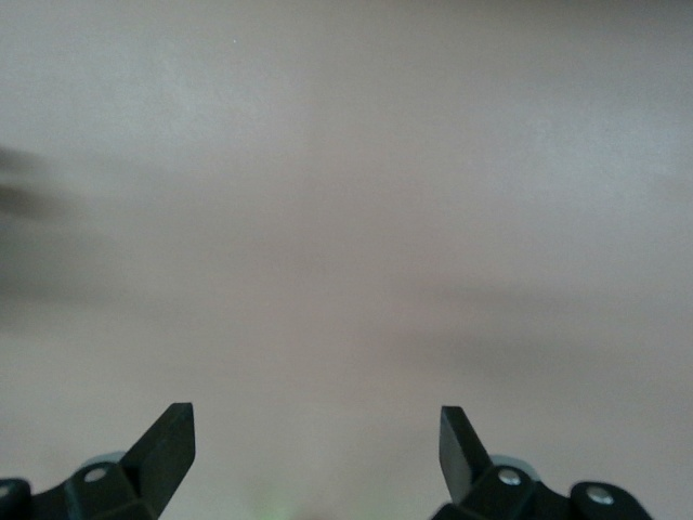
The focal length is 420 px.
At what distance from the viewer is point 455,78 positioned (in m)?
0.532

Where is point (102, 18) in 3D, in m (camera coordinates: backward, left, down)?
(-0.514, 0.306, -0.300)

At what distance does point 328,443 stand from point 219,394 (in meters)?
0.183

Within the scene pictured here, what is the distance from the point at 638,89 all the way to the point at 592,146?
0.088m

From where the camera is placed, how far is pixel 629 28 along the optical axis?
1.706ft

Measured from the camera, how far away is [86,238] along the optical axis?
571 mm

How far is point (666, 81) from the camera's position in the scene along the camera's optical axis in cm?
53.4

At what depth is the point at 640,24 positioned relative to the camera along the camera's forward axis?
519mm

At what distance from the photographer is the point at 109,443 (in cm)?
64.1

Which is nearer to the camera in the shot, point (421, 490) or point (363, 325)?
point (363, 325)

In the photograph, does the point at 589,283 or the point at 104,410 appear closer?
the point at 589,283

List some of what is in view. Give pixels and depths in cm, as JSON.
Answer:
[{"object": "table", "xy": [317, 428], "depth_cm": 63.7}]

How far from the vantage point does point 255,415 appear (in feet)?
2.072

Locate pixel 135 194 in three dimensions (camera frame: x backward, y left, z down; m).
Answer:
(-0.560, 0.287, -0.090)

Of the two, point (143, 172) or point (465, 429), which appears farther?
point (143, 172)

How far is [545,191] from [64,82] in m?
0.642

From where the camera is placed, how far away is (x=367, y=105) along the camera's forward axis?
53.8 centimetres

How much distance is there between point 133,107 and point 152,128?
3.3 cm
